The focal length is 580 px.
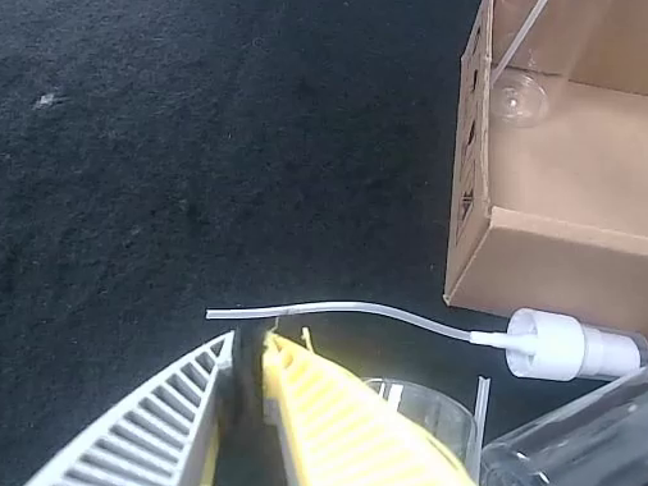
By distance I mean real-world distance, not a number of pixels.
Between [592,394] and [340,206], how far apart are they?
4.68 inches

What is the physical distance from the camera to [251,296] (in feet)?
0.74

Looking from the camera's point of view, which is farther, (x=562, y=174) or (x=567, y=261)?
(x=562, y=174)

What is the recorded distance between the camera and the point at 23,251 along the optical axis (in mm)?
232

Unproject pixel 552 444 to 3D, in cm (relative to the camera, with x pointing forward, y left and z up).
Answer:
(17.2, -6.6, -5.8)

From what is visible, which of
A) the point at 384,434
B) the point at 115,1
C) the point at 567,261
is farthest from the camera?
the point at 115,1

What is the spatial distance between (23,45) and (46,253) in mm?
140

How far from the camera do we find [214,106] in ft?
0.94

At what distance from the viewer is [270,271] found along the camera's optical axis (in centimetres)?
22.9

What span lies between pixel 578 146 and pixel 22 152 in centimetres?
25.7

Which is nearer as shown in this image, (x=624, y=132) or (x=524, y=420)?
(x=524, y=420)

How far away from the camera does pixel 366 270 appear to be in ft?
0.76

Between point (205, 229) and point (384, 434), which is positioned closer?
point (384, 434)

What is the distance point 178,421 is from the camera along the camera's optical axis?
0.10 meters

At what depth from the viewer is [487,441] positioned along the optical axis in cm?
19.6

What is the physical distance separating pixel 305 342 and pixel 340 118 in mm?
122

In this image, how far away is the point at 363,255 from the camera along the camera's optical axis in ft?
0.78

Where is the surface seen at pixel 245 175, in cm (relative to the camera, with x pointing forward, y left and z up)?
(26.0, 3.5, 3.0)

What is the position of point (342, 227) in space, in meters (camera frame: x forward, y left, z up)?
(0.244, -0.008, 0.007)

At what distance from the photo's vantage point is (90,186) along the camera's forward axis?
252 millimetres

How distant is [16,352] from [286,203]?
4.69 inches

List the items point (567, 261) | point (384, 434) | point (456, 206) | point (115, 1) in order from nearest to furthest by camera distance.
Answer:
point (384, 434) < point (567, 261) < point (456, 206) < point (115, 1)

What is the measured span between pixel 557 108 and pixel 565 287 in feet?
0.43
